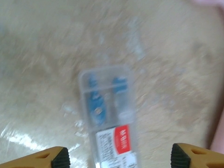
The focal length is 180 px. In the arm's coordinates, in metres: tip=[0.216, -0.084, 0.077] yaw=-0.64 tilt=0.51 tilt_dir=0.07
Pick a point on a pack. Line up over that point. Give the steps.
Pack: pixel (109, 130)
Going straight down, the gripper lands at: (89, 118)
Offset right in the image ≈ 0.012 m
Offset up in the image ≈ -0.006 m
Image right, in the arm's axes = (cos(yaw), sin(yaw)) = (cos(-0.64), sin(-0.64)) = (0.802, -0.597)
Image up, in the arm's axes = (-sin(yaw), cos(yaw)) = (0.597, 0.802)
Move = offset right × image right + offset up × image up = 0.012 × (0.802, -0.597) + (-0.006) × (0.597, 0.802) = (0.006, -0.012) m
Goal = tip + move = (0.216, -0.084) + (0.006, -0.012) = (0.222, -0.096) m
Length of the move = √(0.006² + (-0.012)²) = 0.013 m
Lined up already (within 0.02 m)? 0.013 < 0.02, so yes
